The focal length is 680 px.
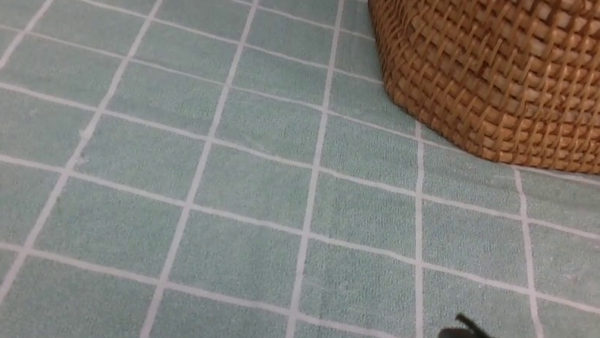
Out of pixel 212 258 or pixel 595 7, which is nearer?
pixel 212 258

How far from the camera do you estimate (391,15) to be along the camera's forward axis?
0.359m

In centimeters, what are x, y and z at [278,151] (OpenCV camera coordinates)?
(-0.9, -0.8, 29.8)

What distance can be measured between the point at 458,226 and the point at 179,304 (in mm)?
126

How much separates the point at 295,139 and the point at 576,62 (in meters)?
0.123

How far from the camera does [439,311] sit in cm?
25.3

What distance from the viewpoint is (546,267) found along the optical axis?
285mm

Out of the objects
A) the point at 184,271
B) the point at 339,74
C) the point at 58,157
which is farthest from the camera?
the point at 339,74

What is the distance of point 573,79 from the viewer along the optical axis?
0.301 meters

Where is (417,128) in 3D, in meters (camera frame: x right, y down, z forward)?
(0.057, -0.020, 0.335)

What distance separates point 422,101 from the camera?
1.089 feet

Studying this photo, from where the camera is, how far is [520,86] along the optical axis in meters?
0.303

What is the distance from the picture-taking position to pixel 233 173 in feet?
0.923

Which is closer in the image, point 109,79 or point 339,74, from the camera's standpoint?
point 109,79

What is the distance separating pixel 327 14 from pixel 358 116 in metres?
0.091

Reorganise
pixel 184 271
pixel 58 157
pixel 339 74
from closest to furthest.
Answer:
pixel 184 271
pixel 58 157
pixel 339 74

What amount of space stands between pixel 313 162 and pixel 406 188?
0.042m

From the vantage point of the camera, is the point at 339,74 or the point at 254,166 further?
the point at 339,74

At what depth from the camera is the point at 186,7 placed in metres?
0.364

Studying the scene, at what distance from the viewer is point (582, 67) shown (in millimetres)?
297

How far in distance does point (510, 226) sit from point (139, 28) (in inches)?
7.83

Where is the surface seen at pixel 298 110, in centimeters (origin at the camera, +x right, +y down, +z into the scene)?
(-0.1, -2.8, 32.3)

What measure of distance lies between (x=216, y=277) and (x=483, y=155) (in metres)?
0.152
